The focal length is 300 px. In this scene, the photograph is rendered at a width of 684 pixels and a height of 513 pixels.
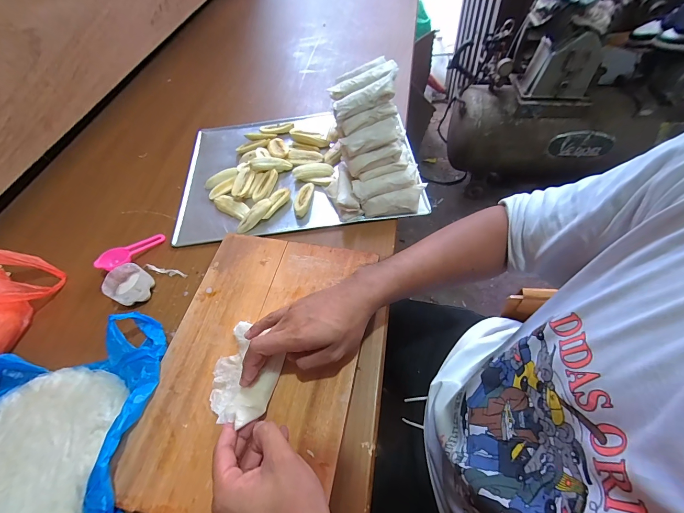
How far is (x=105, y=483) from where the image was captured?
31.4cm

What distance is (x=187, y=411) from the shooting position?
35.9 cm

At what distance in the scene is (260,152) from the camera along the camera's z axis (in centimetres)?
61.8

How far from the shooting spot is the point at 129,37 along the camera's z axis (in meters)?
0.85

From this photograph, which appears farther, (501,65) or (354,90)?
(501,65)

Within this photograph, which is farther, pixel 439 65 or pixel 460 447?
pixel 439 65

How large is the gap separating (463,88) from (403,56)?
1.429 ft

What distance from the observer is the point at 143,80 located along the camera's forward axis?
89.3 cm

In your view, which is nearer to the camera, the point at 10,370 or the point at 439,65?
the point at 10,370

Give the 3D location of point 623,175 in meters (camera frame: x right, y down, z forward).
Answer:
(0.248, -0.071, 0.265)

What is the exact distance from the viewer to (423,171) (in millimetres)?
1619

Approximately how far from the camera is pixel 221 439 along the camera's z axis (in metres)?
0.29

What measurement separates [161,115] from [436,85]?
1713 millimetres

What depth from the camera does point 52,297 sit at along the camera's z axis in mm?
500

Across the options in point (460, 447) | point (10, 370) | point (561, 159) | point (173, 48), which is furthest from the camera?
point (561, 159)

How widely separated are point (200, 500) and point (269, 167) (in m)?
0.51

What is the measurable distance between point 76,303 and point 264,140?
443 millimetres

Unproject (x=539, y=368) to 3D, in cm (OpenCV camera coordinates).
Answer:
(18.5, 10.4, 28.2)

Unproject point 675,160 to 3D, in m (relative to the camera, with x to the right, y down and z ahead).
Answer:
(0.243, -0.070, 0.219)

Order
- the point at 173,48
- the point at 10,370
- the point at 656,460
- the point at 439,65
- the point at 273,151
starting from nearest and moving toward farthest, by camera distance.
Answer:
the point at 656,460
the point at 10,370
the point at 273,151
the point at 173,48
the point at 439,65

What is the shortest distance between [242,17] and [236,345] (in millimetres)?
1450

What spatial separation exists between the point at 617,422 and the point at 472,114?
123.2 cm

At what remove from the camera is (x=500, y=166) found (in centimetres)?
136.3
